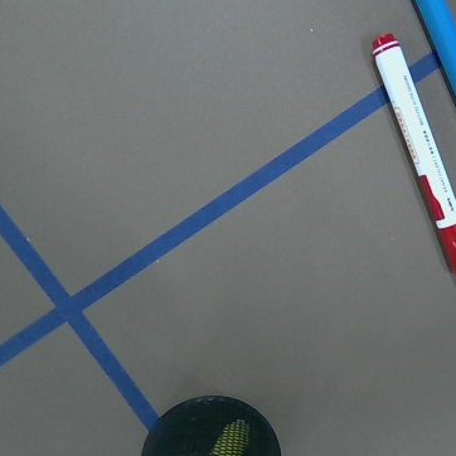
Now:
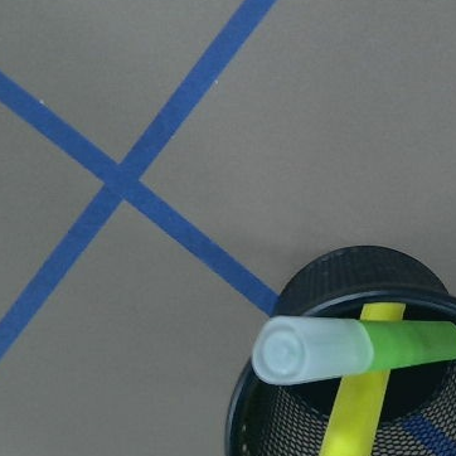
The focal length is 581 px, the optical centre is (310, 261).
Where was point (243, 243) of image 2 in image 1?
[144, 374]
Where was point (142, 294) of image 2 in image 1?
[59, 392]
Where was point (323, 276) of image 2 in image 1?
[191, 421]
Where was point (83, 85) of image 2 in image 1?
[63, 236]
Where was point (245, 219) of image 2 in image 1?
[150, 358]
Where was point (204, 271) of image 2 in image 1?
[110, 387]
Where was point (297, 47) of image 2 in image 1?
[220, 254]
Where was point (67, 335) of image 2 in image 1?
out of view
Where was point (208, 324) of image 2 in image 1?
[101, 425]
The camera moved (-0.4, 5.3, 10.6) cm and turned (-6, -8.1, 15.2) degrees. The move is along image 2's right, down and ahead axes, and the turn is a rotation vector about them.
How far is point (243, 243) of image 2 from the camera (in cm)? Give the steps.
Match in image 1: (144, 374)
Lens distortion: small
Without the rotation = (144, 374) rotated by (6, 8.1, -15.2) degrees = (257, 337)
Disparity in y = 337 − 243 = 94 px
Pixels from centre = 337 − 261 = 76 px
Depth = (focal length × move down − pixels from centre × move ahead) / disparity = (581 × 5.3 − 76 × 10.6) / 94 = (3079.3 − 805.6) / 94 = 2273.7 / 94 = 24.2 cm
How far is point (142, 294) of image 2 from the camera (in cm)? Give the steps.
Match in image 1: (59, 392)
Lens distortion: small
Without the rotation = (59, 392) rotated by (6, 8.1, -15.2) degrees = (187, 372)
Disparity in y = 372 − 294 = 78 px
Pixels from centre = 372 − 261 = 111 px
Depth = (focal length × move down − pixels from centre × move ahead) / disparity = (581 × 5.3 − 111 × 10.6) / 78 = (3079.3 − 1176.6) / 78 = 1902.7 / 78 = 24.4 cm
